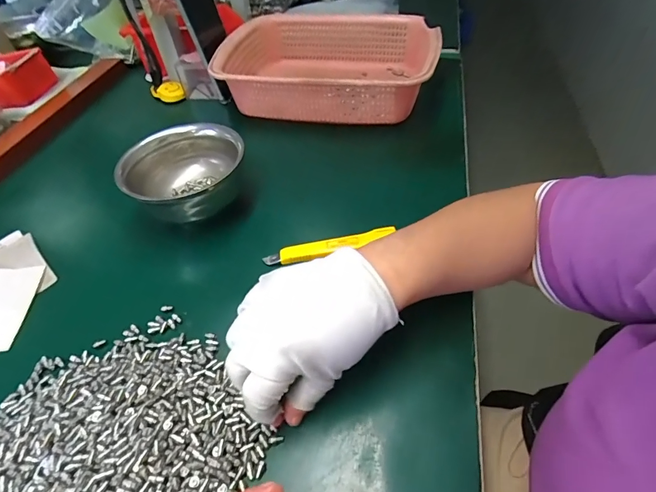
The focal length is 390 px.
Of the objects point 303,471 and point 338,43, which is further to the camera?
point 338,43

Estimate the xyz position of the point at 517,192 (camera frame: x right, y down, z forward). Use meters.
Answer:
(0.174, -0.049, 0.359)

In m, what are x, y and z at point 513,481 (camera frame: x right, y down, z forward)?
(0.192, 0.244, 0.404)

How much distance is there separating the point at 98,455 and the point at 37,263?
9.01 inches

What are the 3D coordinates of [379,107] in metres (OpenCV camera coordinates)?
(0.065, -0.176, 0.494)

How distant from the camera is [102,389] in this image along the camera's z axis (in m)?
0.289

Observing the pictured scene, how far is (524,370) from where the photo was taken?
1.869 feet

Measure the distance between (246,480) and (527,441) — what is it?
0.320 metres

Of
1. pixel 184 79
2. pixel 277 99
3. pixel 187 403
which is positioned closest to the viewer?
pixel 187 403

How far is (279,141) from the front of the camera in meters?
0.567

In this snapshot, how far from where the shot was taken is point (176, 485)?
243mm

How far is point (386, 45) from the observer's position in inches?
24.34

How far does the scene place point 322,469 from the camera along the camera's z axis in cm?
25.5

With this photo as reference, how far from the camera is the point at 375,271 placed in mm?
249

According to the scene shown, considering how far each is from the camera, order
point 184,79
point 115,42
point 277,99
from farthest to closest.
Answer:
1. point 115,42
2. point 184,79
3. point 277,99

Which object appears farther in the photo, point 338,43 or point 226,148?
point 338,43

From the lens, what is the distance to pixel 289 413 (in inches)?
10.34

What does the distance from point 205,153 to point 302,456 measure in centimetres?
32.3

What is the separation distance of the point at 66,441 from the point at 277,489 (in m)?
0.168

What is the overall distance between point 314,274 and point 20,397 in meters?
0.250

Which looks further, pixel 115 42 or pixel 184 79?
pixel 115 42

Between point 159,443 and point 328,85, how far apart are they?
1.317 feet

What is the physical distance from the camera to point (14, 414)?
0.957 ft
